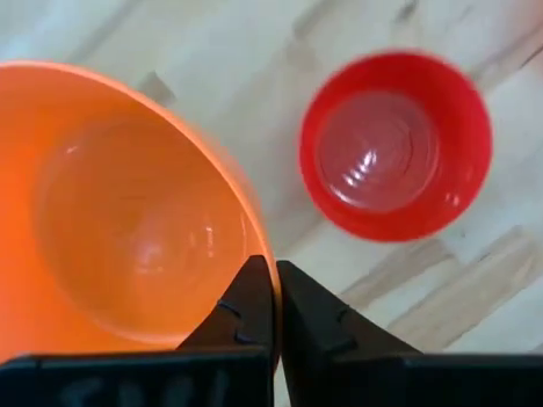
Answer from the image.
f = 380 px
Query: The red bowl at (x=397, y=130) — how wide is it in reality?
Result: 12 cm
Query: depth from camera for the red bowl at (x=397, y=130)
Result: 27 cm
Query: How far does the orange mini bowl at (x=72, y=231) lie from the point of view of this shot?
Result: 15 cm
Query: Measure the straight-line distance from the red bowl at (x=397, y=130) to the orange mini bowl at (x=72, y=231).
Result: 23 cm
